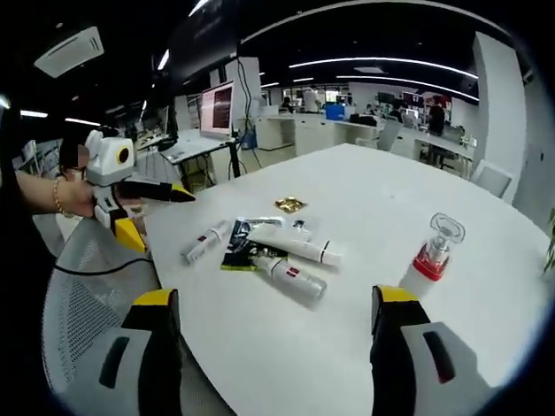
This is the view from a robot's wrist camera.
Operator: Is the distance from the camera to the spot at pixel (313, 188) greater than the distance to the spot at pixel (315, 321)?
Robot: yes
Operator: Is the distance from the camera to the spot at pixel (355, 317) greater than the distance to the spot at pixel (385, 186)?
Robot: no
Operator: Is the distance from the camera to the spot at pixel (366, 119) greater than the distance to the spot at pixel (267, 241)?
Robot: yes
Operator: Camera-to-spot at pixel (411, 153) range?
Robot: Along the camera's viewing axis, the spot at pixel (411, 153) is 69.9 inches out.
